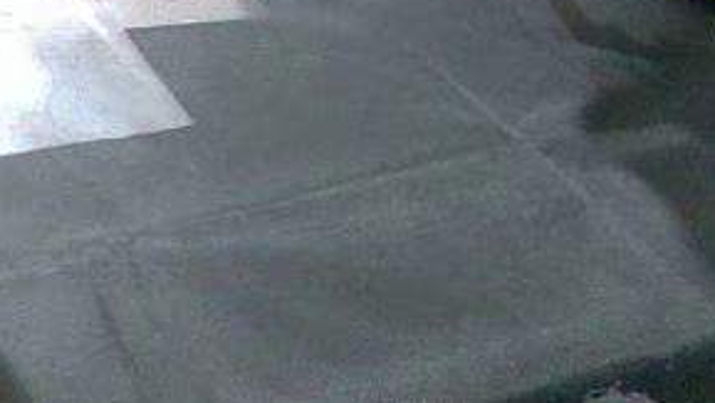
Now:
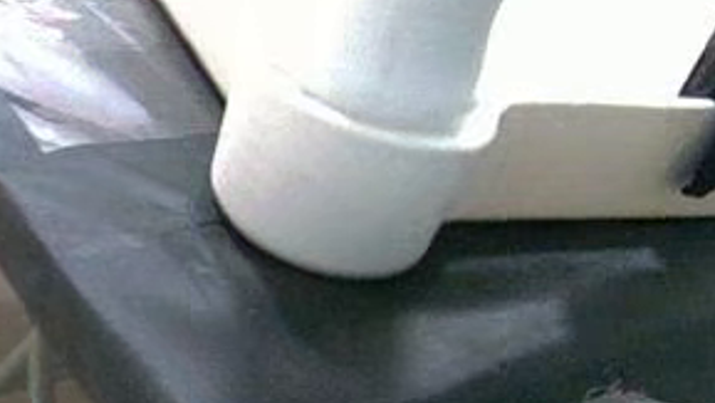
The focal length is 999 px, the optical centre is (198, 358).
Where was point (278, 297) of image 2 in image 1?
moved
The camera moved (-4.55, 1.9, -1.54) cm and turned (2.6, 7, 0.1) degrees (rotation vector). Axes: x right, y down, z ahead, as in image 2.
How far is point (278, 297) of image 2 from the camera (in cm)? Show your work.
Same point in image 1: it moved, so can't triangulate
Estimated depth ~ 20.3 cm
